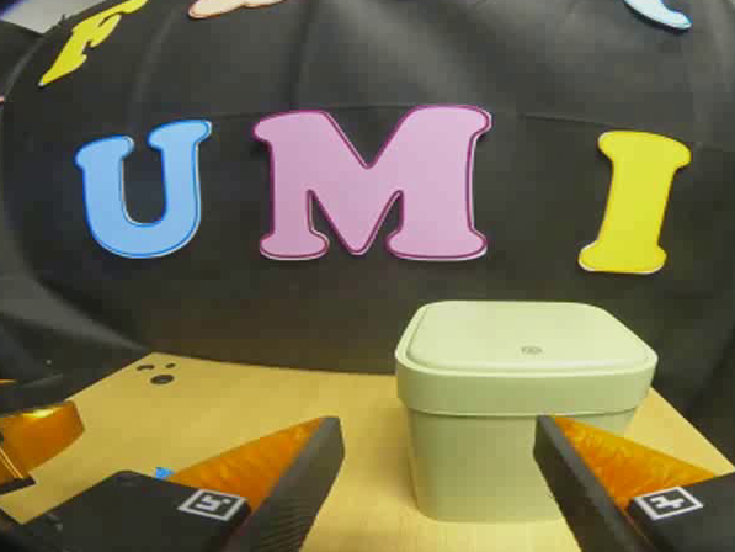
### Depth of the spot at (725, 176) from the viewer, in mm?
458

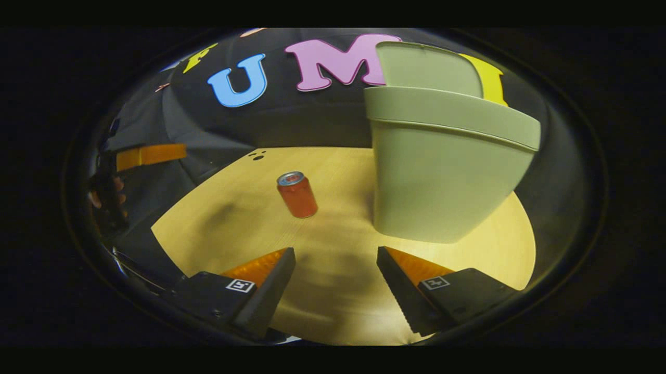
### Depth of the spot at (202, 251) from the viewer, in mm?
308

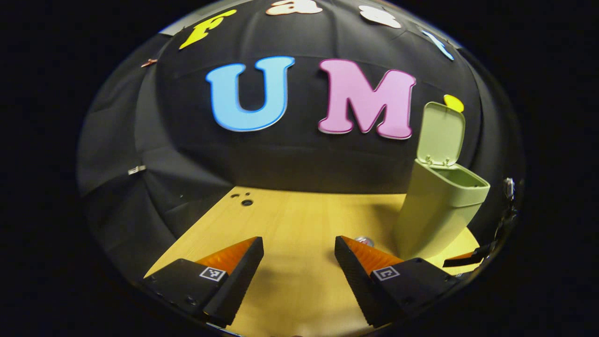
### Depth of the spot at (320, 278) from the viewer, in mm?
282

